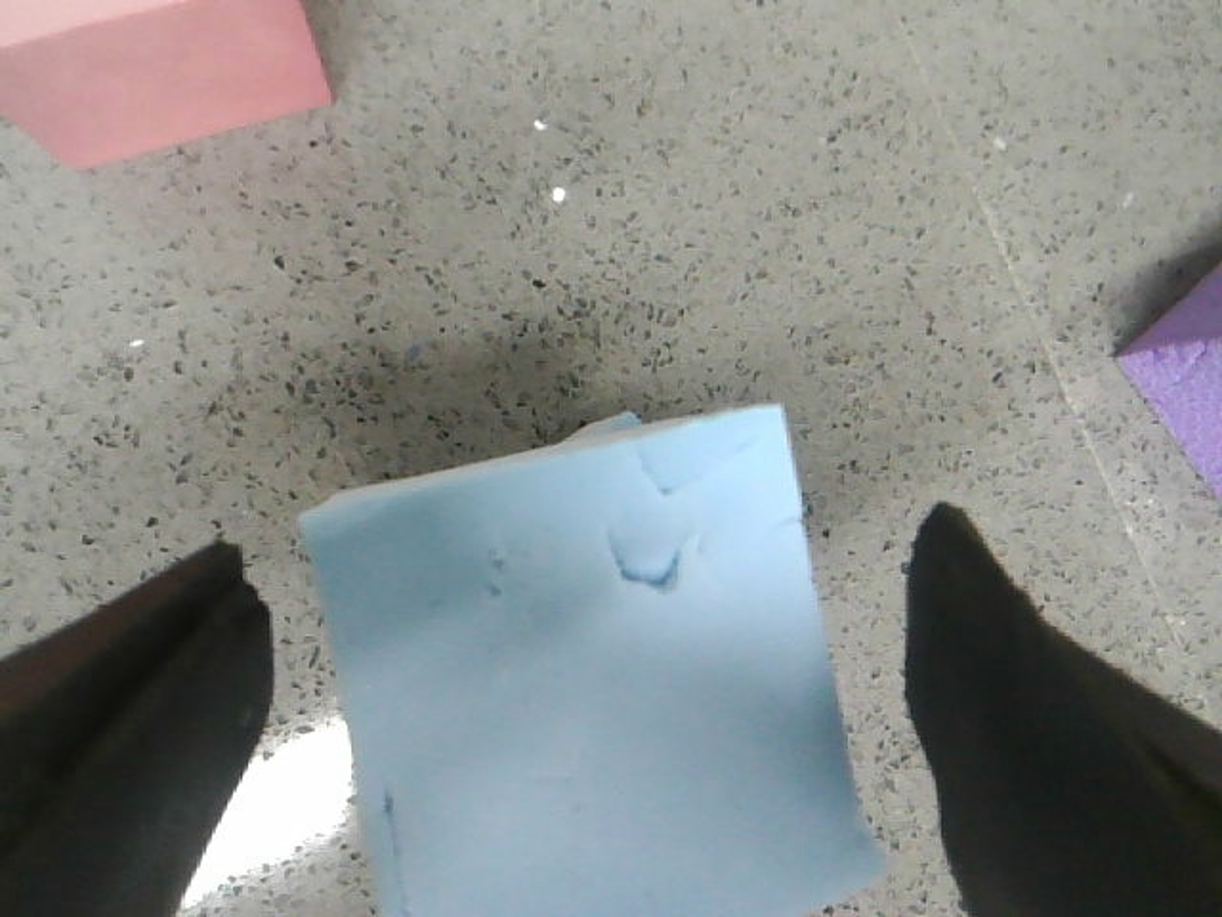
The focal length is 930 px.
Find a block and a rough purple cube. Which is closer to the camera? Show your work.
Block: pixel (587, 688), depth ~ 10.9 cm
Rough purple cube: pixel (1173, 363), depth ~ 24.1 cm
Comparison: 10.9 < 24.1
Closer: block
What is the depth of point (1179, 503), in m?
0.259
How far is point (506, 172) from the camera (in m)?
0.233
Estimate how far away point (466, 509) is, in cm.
10.8
